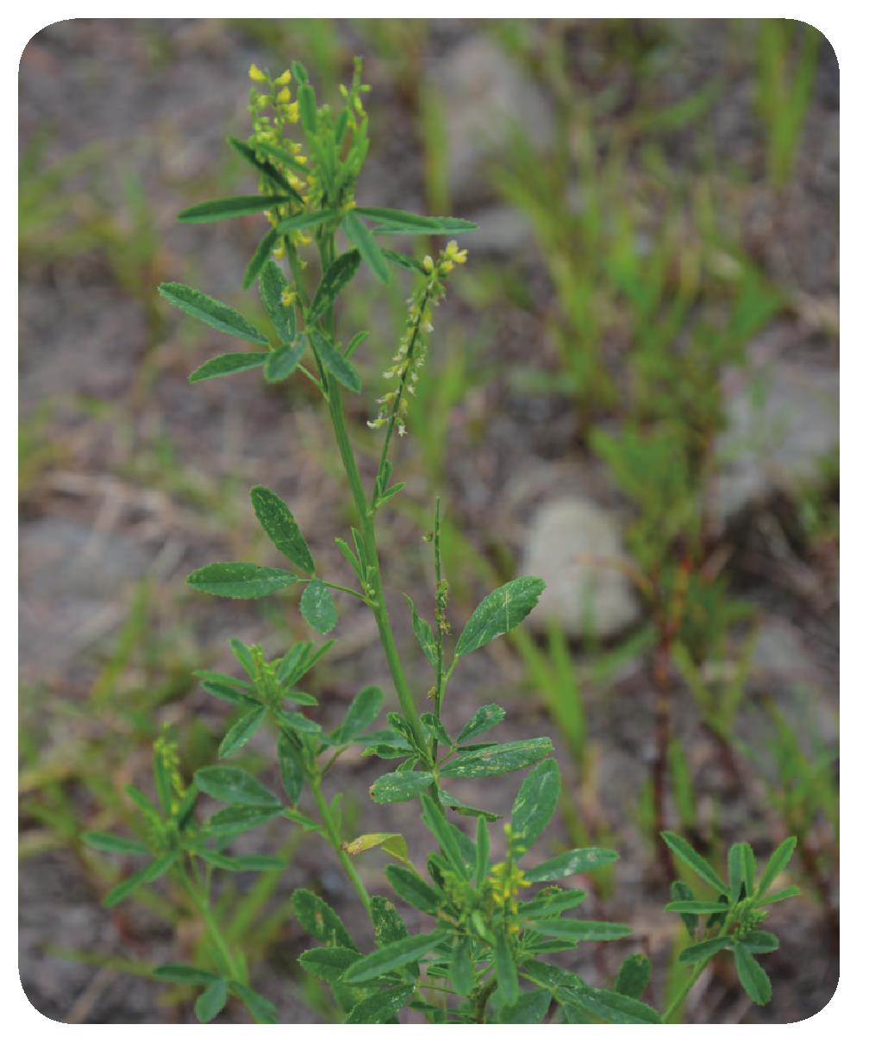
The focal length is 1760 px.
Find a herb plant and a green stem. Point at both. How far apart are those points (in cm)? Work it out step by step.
Herb plant: pixel (416, 734), depth ≈ 41.7 cm
Green stem: pixel (399, 395), depth ≈ 40.1 cm
Offset in the image plane ≈ 7.9 cm
Depth offset = 41.7 − 40.1 = 1.6 cm
Distance = √(offset in the image plane² + depth offset²) = √(7.9² + 1.6²) = 8.1 cm
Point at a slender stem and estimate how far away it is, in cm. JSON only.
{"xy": [371, 565], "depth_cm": 40.7}
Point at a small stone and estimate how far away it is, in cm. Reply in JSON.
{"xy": [580, 569], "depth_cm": 68.4}
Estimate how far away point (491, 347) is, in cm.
78.1
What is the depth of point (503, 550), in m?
0.696
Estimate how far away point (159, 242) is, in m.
0.816
